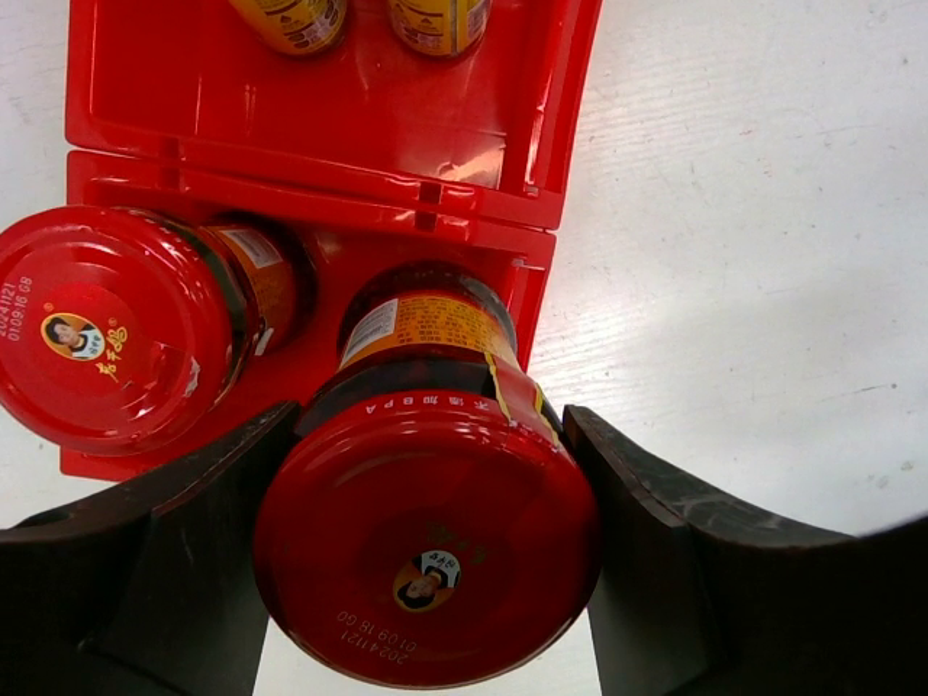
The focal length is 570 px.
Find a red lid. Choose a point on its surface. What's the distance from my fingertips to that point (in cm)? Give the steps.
Where the fingertips would meet: pixel (432, 417), depth ≈ 14.9 cm
Red lid: pixel (118, 332), depth ≈ 14.3 cm
Ahead = object depth - fingertip depth = 14.3 - 14.9 = -0.6 cm
Right of the fingertips ≈ -8.0 cm
Down from the fingertips ≈ -2.2 cm
Distance = √(ahead² + right² + down²) = √((-0.6)² + (-8.0)² + (-2.2)²) = 8.3 cm
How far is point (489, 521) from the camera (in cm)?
10.1
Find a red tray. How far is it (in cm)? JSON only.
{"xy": [171, 83], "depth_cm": 23.4}
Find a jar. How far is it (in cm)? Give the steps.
Position in the image: (437, 28)
Opposite edges: (393, 29), (485, 29)
Apparent size = 485 - 393 = 92 px
Actual size ≈ 3.7 cm
Depth = focal length × actual size / apparent size = 570 × 3.7 / 92 = 22.9 cm
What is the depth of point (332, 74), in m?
0.255
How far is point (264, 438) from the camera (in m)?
0.119
